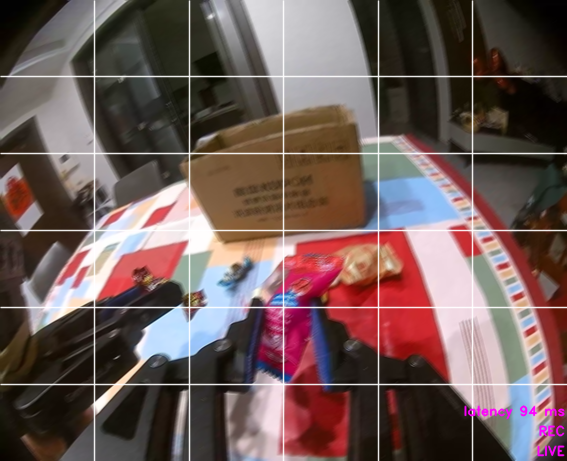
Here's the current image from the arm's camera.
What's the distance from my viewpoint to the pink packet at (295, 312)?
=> roughly 10.7 cm
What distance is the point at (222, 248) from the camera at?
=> roughly 34.8 cm
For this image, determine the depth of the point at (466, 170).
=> roughly 147.5 cm
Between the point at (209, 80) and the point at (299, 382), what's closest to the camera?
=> the point at (299, 382)
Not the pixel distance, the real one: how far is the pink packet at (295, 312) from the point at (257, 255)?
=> roughly 21.5 cm
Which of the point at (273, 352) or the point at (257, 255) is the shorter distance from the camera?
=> the point at (273, 352)
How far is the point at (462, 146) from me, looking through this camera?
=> roughly 145.0 cm
